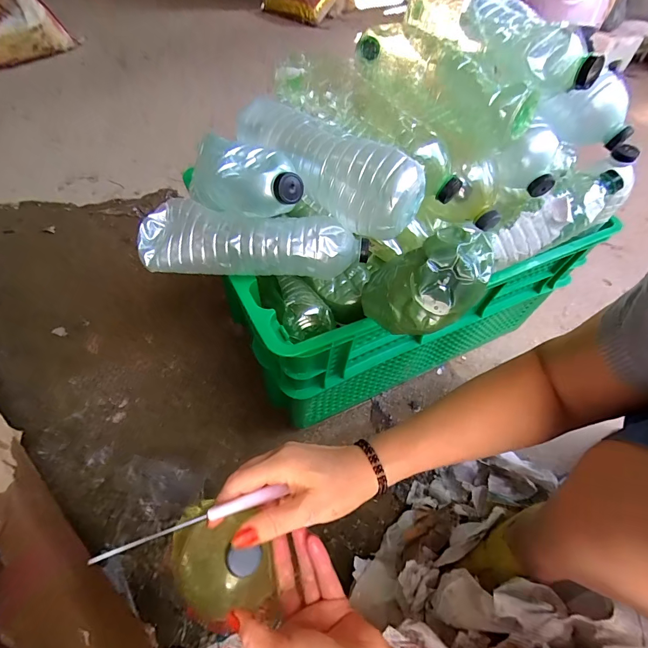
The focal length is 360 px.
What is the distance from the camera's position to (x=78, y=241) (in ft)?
3.146

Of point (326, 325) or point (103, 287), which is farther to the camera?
point (103, 287)

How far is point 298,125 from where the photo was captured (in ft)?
1.380

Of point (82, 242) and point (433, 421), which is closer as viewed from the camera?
point (433, 421)

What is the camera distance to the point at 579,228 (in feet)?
1.560

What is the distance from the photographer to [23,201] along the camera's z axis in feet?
3.396

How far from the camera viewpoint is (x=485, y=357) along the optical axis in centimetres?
81.6

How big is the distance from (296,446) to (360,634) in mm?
149

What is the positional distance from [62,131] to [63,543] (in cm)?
138.1

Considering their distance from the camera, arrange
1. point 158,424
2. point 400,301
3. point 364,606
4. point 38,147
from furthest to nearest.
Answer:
1. point 38,147
2. point 158,424
3. point 364,606
4. point 400,301

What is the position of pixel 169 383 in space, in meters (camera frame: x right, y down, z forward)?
(-0.309, 0.119, 0.717)

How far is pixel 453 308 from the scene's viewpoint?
277 millimetres

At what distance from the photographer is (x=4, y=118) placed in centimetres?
130.6

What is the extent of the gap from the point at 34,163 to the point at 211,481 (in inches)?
46.80

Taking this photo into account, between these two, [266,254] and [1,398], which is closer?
[266,254]

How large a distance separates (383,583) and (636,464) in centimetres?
42.2

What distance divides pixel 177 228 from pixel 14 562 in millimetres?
421

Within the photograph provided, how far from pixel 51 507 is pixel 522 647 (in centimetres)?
59.1

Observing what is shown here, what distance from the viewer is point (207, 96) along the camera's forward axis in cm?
138.8

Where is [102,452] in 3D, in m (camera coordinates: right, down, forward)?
(-0.378, 0.219, 0.612)

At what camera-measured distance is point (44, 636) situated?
0.363 meters

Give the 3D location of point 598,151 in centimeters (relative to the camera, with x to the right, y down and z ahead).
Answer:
(40.1, -25.2, 52.3)

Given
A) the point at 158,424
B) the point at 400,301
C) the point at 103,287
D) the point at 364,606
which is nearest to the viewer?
the point at 400,301
